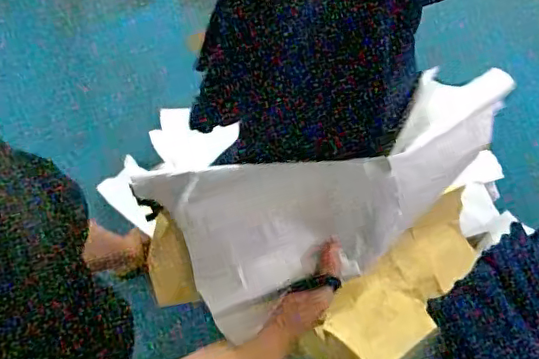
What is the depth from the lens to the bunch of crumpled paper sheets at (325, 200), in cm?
57.4
